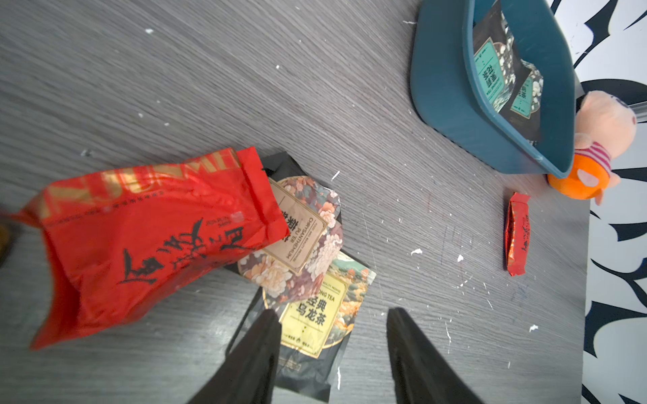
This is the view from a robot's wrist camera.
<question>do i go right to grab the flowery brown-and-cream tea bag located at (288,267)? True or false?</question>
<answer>false</answer>
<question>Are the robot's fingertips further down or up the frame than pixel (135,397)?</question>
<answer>up</answer>
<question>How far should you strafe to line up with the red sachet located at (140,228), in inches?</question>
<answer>left 3 in</answer>
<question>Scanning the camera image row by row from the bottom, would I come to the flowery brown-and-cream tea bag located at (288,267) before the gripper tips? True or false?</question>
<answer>false</answer>
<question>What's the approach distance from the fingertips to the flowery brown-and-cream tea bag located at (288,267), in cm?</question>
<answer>approx. 5 cm</answer>
